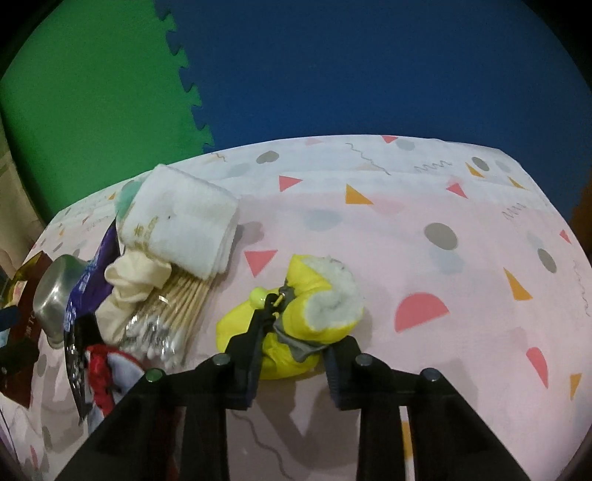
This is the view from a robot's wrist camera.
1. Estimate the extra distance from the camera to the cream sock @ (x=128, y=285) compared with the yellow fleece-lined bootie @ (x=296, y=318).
The gap is 3.5 cm.
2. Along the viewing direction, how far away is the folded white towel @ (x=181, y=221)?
It's roughly 13.8 cm from the lens.
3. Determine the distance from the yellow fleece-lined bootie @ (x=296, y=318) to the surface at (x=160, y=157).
That's roughly 41.7 cm.
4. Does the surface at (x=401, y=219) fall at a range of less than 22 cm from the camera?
Yes.
